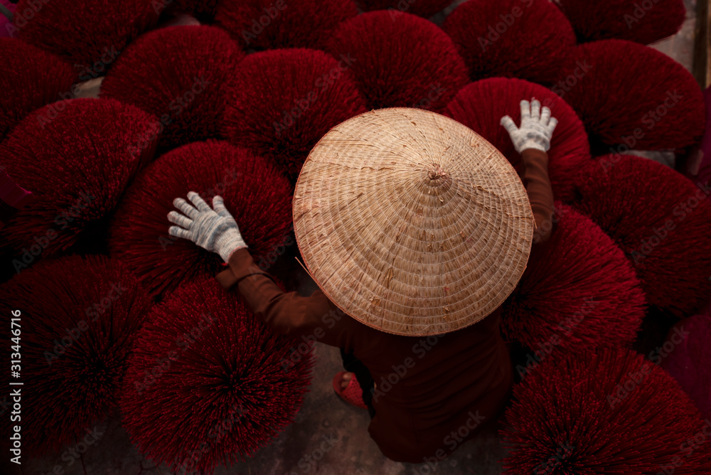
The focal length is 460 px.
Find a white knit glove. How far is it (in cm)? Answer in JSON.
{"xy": [206, 225], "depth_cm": 94.4}
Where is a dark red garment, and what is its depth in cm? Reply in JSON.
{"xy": [399, 364], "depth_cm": 84.6}
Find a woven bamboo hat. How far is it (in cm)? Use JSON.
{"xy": [412, 220], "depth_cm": 71.7}
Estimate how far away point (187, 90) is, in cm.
111.4
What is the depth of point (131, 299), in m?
0.99
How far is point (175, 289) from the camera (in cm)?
100.6
